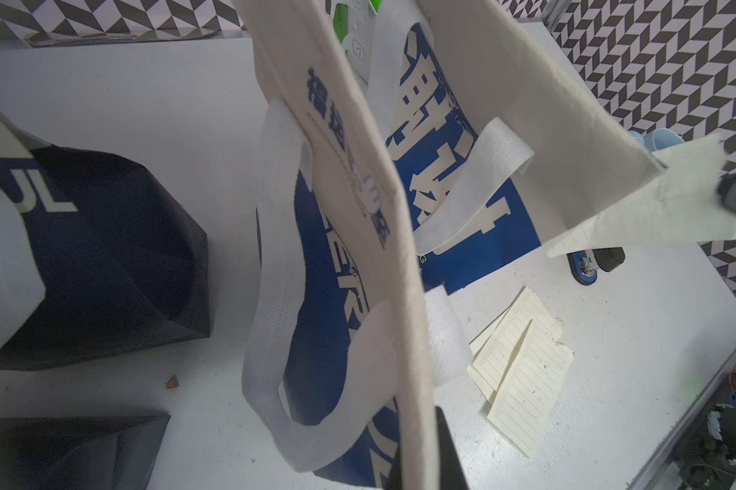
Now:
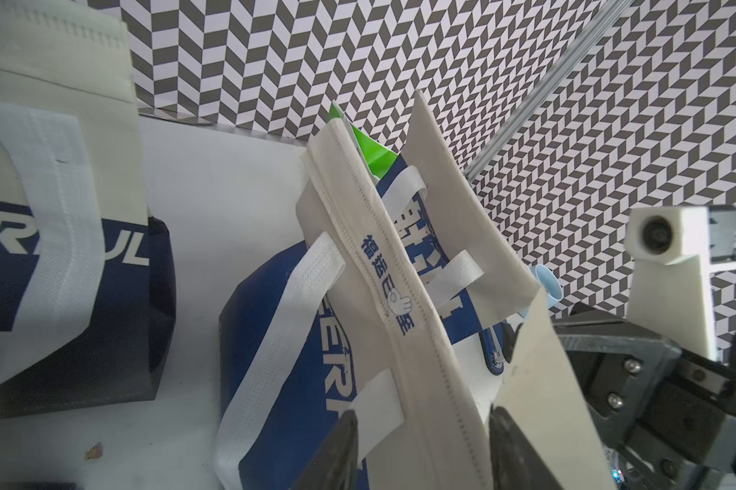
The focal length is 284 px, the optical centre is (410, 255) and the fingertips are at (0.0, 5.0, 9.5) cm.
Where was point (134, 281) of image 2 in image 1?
[75, 232]
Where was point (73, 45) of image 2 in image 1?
out of view
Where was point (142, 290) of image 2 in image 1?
[92, 241]
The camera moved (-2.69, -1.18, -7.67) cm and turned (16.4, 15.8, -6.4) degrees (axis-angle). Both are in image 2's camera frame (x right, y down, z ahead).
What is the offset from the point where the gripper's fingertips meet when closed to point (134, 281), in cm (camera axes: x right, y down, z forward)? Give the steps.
In image 1: (75, 232)
Lens distortion: small
Without the rotation = (75, 232) rotated by (-16.4, -15.8, 6.4) degrees = (-206, 260)
Shift in x = -206 - 134 = -340 px
Pixels from centre = -206 - 410 = -616 px
Depth = (focal length · move right - pixels from centre · move ahead) / shift = (284 · (-2.69) - (-616) · (-7.67)) / (-340) = (-763.96 - 4724.72) / (-340) = -5488.68 / (-340) = 16.1 cm
Right of the camera ≈ -15.8 cm
Down from the camera ≈ 1.3 cm
From the fingertips = (right, down, depth) - fingertips = (-15.8, 1.3, 16.1) - (0.0, 5.0, 9.5) = (-15.8, -3.7, 6.6) cm
Would closing now pinch that exact spot? no
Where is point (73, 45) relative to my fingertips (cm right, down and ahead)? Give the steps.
In image 1: out of view, so can't triangulate
Depth ≈ 10.6 cm
Right of the camera ≈ -12.6 cm
Down from the camera ≈ -7.3 cm
From the fingertips = (right, down, depth) - fingertips = (-12.6, -7.3, 10.6) - (0.0, 5.0, 9.5) = (-12.6, -12.3, 1.1) cm
Would closing now pinch that exact spot? no
